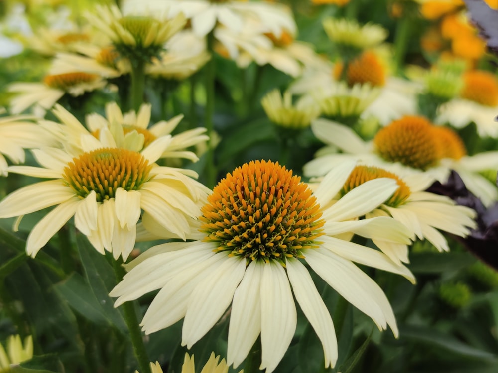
Question: Quick one: depth of the green leaf at (100, 280)? Use inches.
Answer: Approx. 9.8 inches.

Question: What's the depth of the pollen-covered disc floret at (262, 213) in this frame? Use inches.
Answer: Approx. 9.1 inches.

Question: Camera-wise, the white petal at (313, 309) or the flower stem at (210, 113), which is closer?
Answer: The white petal.

Question: What's the depth of the white flower with orange center at (125, 131) in this frame? Use inches.
Answer: Approx. 10.8 inches.

Question: Give an estimate of the distance between the white flower with orange center at (125, 131) and the flower stem at (210, 113). Use inches.
Answer: Approx. 3.9 inches.

Question: please estimate depth for the spot at (458, 291)
Use inches.
Answer: Approx. 13.3 inches.

